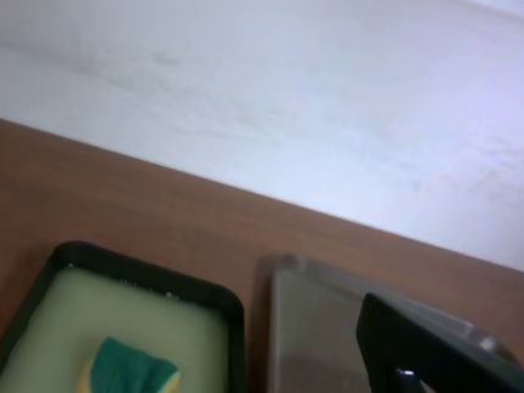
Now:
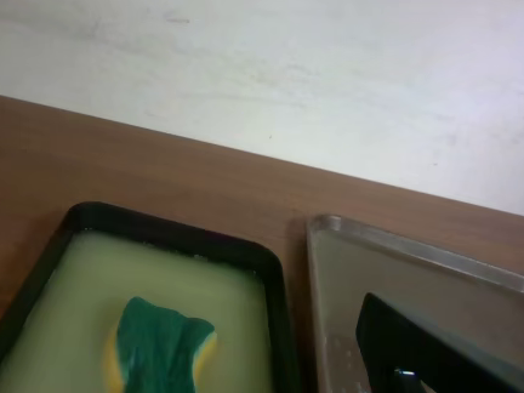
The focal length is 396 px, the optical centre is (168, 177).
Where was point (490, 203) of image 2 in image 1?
[448, 245]
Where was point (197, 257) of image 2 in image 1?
[169, 296]
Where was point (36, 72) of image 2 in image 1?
[31, 97]
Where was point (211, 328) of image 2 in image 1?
[175, 368]
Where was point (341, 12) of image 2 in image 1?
[319, 65]
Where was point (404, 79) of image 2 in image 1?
[374, 129]
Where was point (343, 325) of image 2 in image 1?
[296, 365]
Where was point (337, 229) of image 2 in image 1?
[302, 270]
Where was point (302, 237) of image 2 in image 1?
[268, 277]
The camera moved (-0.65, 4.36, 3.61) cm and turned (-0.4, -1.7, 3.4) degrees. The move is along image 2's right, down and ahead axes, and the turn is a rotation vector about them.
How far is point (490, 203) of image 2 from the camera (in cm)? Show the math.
In image 1: (448, 245)
Lens distortion: too large to triangulate
Depth by eye ≈ 64.1 cm
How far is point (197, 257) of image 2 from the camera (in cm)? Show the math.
In image 1: (169, 296)
Lens distortion: small
Without the rotation = (169, 296) rotated by (0.4, 1.7, -3.4) degrees = (188, 292)
Shift in y = 292 − 257 = 35 px
Pixels from centre = 292 − 177 = 115 px
Depth = (focal length × move down − pixels from centre × move ahead) ÷ shift = (396 × 4.36 − 115 × 3.61) ÷ 35 = (1726.56 − 415.15) ÷ 35 = 1311.41 ÷ 35 = 37.5 cm
